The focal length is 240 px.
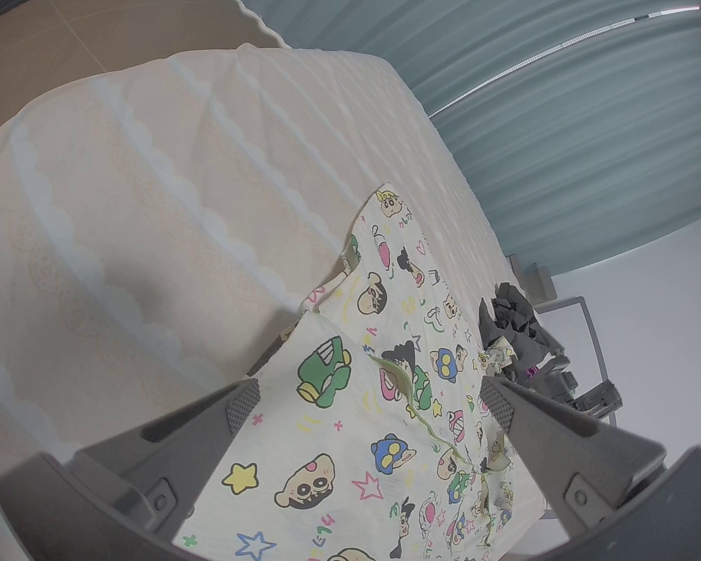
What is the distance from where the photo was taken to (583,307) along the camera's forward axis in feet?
4.198

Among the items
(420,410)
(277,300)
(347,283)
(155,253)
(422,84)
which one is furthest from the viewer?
(422,84)

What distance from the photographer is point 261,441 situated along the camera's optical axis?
0.118 m

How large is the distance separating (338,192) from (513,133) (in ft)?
4.504

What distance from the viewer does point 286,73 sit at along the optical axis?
249mm

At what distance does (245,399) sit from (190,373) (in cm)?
5.4

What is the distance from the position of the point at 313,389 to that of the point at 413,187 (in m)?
0.398

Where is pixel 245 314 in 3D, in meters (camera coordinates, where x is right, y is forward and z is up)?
(-0.068, 0.147, -0.022)

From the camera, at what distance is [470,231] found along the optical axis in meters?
0.684

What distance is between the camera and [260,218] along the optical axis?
0.174 m

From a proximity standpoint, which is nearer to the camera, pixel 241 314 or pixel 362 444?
pixel 241 314

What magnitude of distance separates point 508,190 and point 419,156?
3.698ft

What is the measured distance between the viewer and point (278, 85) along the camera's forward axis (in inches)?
9.06

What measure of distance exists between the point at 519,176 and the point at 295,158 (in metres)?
1.527

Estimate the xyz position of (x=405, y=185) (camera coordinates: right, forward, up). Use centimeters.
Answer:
(9.8, 39.6, 16.9)

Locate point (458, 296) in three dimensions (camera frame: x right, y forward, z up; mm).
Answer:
(206, 425, -33)

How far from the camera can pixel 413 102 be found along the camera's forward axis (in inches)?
30.16

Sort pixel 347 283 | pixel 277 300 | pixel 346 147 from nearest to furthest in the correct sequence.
pixel 277 300, pixel 347 283, pixel 346 147

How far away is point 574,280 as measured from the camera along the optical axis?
1447 mm

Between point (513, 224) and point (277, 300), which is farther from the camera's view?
point (513, 224)

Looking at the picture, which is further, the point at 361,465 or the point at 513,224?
the point at 513,224

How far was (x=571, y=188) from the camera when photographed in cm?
107.3

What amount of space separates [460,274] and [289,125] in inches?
16.40
